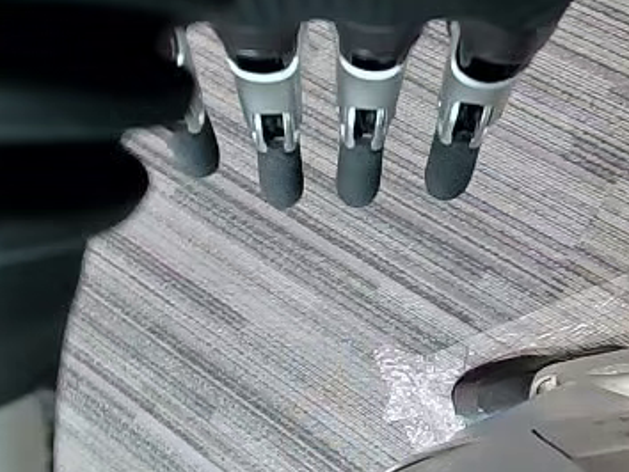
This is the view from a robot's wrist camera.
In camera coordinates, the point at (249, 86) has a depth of 142 mm.
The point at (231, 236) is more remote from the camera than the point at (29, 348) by 557 mm.
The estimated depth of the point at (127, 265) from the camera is 653 mm.
